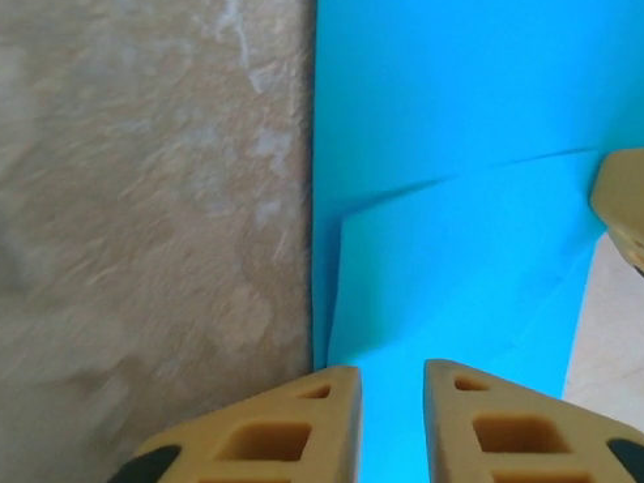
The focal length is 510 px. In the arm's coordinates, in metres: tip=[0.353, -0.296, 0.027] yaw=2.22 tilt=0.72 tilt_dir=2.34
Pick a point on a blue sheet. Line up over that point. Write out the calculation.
Blue sheet: pixel (491, 24)
Spot straight below the gripper: (363, 362)
Error right in the picture: about 0.029 m
Error up in the picture: about 0.062 m
Picture right, in the arm's axes = (cos(yaw), sin(yaw)) = (cos(2.22), sin(2.22)) = (-0.605, 0.797)
Picture up, in the arm's axes = (-sin(yaw), cos(yaw)) = (-0.797, -0.605)
Move = error right * picture right + error up * picture up = 0.029 * (-0.605, 0.797) + 0.062 * (-0.797, -0.605) = (-0.067, -0.014) m
Goal = tip + move = (0.353, -0.296) + (-0.067, -0.014) = (0.286, -0.310) m
Length of the move = sqrt((-0.067)^2 + (-0.014)^2) = 0.068 m
Already lined up (within 0.02 m)? 0.068 >= 0.02, so no
